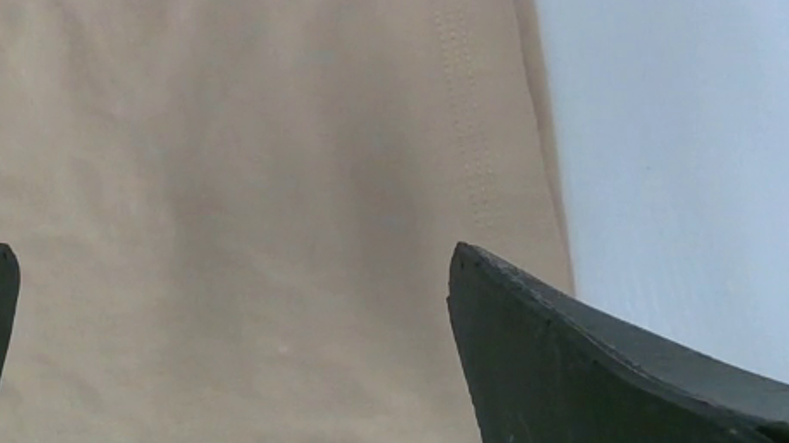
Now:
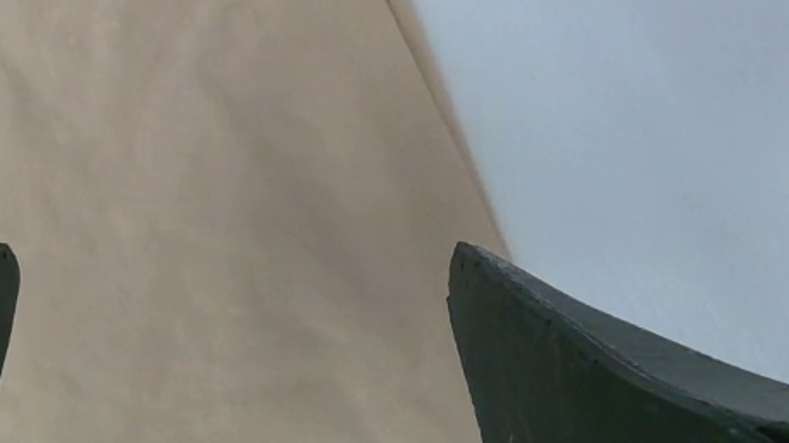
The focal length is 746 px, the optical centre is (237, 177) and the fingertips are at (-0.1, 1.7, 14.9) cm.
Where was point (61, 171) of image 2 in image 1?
[111, 149]
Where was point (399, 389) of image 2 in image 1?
out of view
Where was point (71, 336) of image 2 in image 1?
[93, 340]
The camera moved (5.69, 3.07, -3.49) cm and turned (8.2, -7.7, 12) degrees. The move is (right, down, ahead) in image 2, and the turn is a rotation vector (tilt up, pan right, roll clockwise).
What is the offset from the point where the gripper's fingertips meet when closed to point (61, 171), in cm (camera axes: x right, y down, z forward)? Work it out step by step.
In image 1: (111, 149)
Lens distortion: small
With the camera's turn undone = (111, 149) rotated by (-8.2, 7.7, -12) degrees = (219, 271)
Parallax in x = 219 − 61 = 158 px
Pixels from centre = 219 − 237 = -18 px
Depth = (focal length × move right − pixels from centre × move ahead) / parallax = (746 × 5.69 − (-18) × (-3.49)) / 158 = (4244.74 − 62.82) / 158 = 4181.92 / 158 = 26.5 cm
Right of the camera = (x − centre x) × depth / focal length = (61 − 237) × 26.5 / 746 = -6.3 cm
Down from the camera = (y − centre y) × depth / focal length = (171 − 177) × 26.5 / 746 = -0.2 cm
From the fingertips = (right, down, depth) − fingertips = (-6.3, -0.2, 26.5) − (-0.1, 1.7, 14.9) = (-6.2, -1.9, 11.6) cm
Between the fingers? no
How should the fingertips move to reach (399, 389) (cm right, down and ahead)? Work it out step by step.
In image 1: out of view, so can't triangulate
Depth ≈ 22.5 cm
Right of the camera = (x − centre x) × depth / focal length = (399 − 237) × 22.5 / 746 = 4.9 cm
Down from the camera = (y − centre y) × depth / focal length = (389 − 177) × 22.5 / 746 = 6.4 cm
From the fingertips = (right, down, depth) − fingertips = (4.9, 6.4, 22.5) − (-0.1, 1.7, 14.9) = (5.0, 4.7, 7.6) cm
Between the fingers? no
